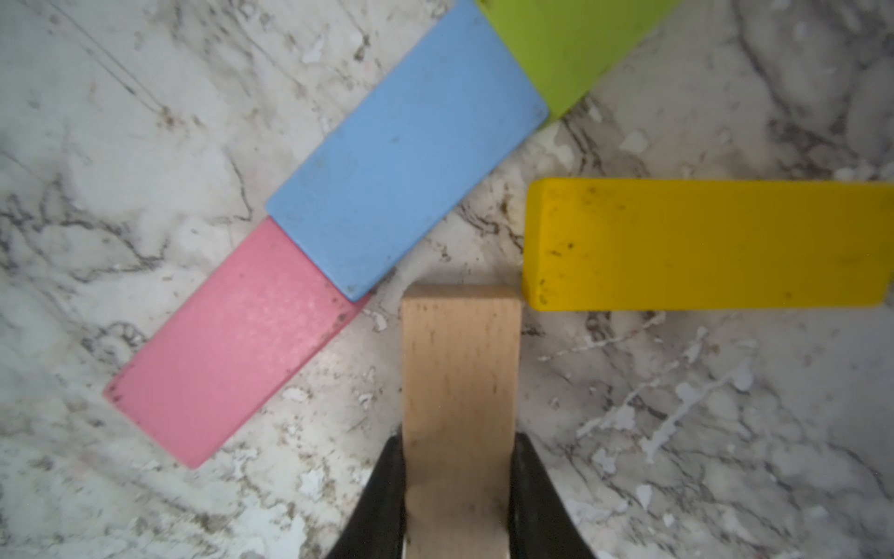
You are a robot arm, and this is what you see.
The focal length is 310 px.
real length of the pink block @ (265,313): 0.059 metres
